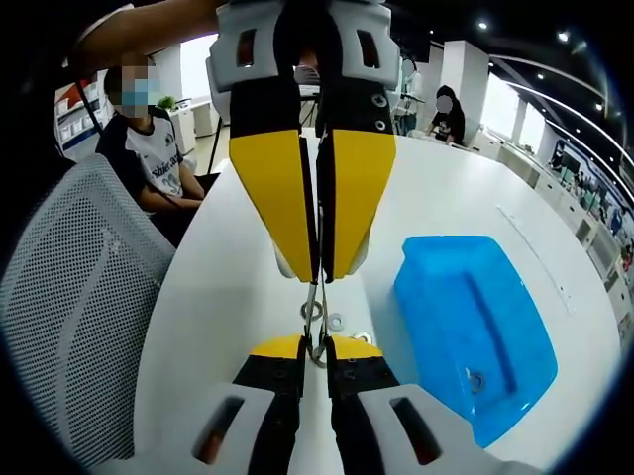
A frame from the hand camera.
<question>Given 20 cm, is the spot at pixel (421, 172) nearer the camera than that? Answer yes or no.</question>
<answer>No.</answer>
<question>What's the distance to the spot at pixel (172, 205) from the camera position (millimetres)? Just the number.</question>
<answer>591</answer>
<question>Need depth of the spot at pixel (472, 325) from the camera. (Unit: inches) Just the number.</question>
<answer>5.9</answer>
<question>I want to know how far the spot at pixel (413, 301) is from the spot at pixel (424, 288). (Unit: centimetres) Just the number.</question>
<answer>2.1</answer>
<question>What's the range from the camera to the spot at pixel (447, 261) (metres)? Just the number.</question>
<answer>0.177</answer>
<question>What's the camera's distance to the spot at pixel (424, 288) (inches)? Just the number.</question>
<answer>5.1</answer>
